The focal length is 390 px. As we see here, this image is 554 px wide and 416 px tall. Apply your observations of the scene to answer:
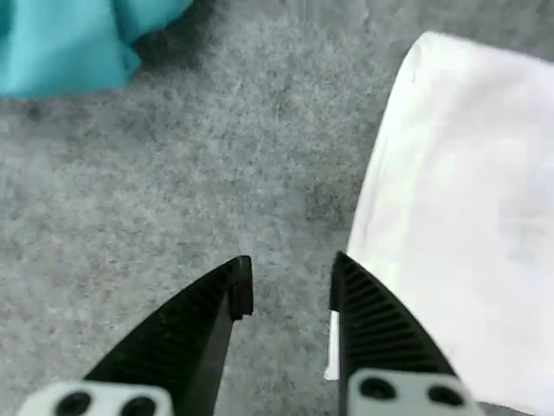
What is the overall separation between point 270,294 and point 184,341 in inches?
3.27

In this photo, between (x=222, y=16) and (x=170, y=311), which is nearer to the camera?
(x=170, y=311)

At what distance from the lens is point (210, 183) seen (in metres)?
0.158

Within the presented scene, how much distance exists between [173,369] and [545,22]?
0.170m

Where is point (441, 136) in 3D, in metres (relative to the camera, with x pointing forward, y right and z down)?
(0.154, 0.068, -0.026)

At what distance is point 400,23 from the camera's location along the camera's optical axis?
0.143 m

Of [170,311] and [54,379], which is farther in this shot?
[54,379]

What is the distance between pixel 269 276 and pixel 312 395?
6.4cm

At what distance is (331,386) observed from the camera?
18.4 centimetres

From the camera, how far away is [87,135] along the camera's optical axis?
0.493 feet

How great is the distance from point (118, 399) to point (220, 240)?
95 millimetres

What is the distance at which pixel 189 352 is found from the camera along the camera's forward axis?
3.44 inches

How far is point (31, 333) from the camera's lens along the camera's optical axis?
173 mm

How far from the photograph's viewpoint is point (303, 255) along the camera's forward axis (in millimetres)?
166

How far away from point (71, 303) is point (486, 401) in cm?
18.8

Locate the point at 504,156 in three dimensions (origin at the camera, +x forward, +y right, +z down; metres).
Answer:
(0.156, 0.094, -0.018)

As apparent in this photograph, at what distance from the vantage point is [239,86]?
148 millimetres

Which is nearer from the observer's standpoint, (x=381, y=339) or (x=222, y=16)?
(x=381, y=339)

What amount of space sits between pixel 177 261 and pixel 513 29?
0.513ft

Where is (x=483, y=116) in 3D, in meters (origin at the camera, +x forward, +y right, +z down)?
(0.152, 0.083, -0.033)

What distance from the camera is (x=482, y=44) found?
14.5 cm
